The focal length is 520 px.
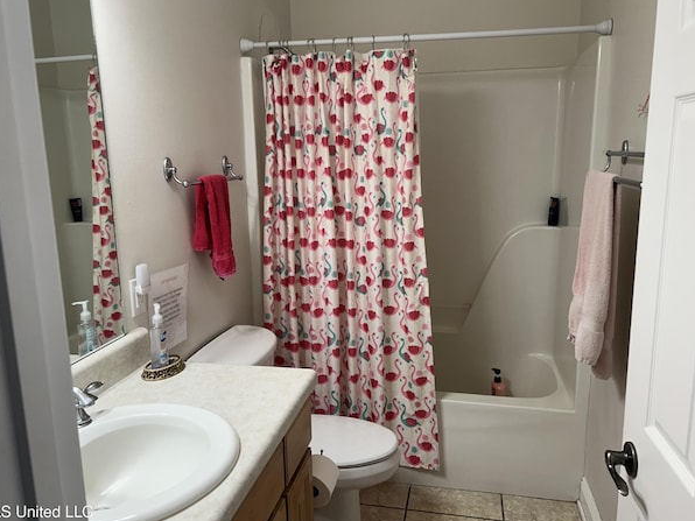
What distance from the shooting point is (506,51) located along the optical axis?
2.72m

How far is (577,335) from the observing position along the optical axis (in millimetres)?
1696

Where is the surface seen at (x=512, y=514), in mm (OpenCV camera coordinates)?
(690, 1062, 2164)

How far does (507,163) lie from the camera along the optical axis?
2.85m

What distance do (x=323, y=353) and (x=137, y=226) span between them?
1023 mm

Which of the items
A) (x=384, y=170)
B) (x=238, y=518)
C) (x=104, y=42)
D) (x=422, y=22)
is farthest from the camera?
(x=422, y=22)

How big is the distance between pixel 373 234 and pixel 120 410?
117 centimetres

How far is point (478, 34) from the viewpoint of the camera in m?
2.00

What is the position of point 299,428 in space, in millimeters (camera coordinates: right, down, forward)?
(-125, 433, 1338)

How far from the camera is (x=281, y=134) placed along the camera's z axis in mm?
2116

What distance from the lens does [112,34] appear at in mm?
1377

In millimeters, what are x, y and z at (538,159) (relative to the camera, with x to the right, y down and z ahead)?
(1037, -552, 2802)

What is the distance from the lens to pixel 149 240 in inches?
60.7

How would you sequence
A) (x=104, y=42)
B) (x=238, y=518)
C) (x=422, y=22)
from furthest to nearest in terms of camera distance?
(x=422, y=22) → (x=104, y=42) → (x=238, y=518)

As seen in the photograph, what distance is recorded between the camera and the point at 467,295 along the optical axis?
119 inches

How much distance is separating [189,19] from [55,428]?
164 centimetres

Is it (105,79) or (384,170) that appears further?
(384,170)

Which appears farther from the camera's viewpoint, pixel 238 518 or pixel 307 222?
pixel 307 222

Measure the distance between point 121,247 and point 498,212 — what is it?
209cm

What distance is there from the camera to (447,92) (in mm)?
2810

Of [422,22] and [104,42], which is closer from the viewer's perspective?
[104,42]

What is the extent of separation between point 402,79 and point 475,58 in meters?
1.00

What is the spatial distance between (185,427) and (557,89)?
2.48 metres
